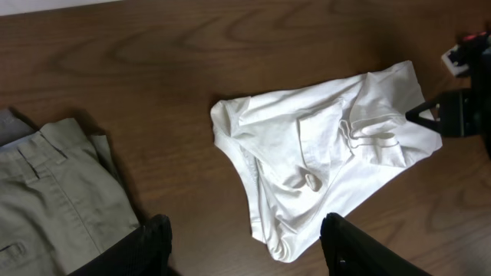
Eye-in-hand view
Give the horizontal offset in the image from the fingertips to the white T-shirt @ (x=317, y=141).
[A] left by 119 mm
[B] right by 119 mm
B
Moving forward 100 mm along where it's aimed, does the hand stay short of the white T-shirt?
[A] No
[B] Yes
B
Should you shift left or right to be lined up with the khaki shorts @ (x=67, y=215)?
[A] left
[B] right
A
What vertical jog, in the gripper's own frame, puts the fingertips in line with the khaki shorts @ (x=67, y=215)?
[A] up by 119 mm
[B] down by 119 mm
B
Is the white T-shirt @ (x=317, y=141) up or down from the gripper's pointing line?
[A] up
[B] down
B
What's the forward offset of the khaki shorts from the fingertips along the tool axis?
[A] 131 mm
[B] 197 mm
A
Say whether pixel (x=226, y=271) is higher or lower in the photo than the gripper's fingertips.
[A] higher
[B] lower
B
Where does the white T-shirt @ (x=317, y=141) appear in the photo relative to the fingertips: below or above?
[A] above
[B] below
A
